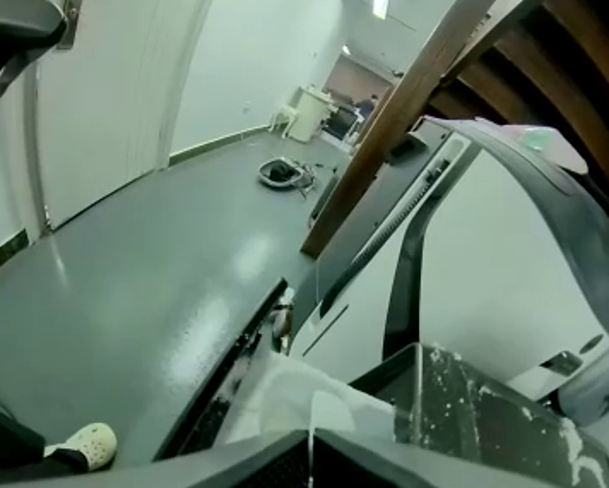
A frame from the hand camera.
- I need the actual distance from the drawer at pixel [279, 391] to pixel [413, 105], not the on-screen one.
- around 142.9 centimetres
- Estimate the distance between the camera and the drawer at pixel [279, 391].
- around 14.9 centimetres
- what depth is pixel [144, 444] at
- around 59.3 centimetres
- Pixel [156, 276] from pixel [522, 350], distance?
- around 135.5 centimetres
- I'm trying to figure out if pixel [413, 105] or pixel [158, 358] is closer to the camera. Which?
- pixel [158, 358]
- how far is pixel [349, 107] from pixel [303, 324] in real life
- around 447.3 centimetres
